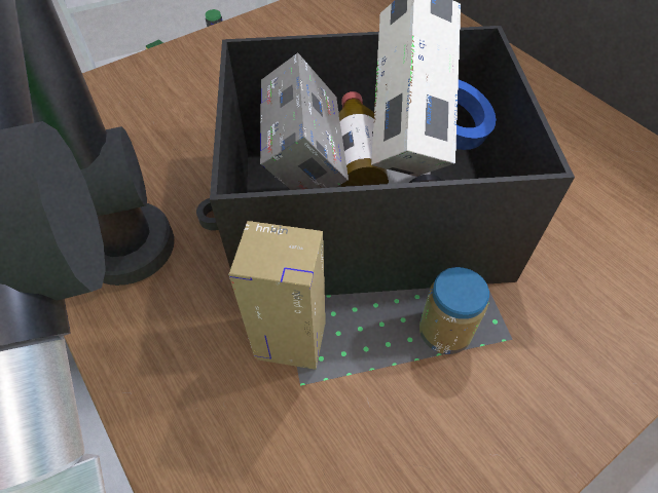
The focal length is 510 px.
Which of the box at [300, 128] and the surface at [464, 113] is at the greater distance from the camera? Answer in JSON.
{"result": "surface at [464, 113]"}
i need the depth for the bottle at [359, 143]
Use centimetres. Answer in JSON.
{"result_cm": 65.2}
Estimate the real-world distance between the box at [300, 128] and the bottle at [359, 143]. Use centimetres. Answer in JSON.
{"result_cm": 10.4}
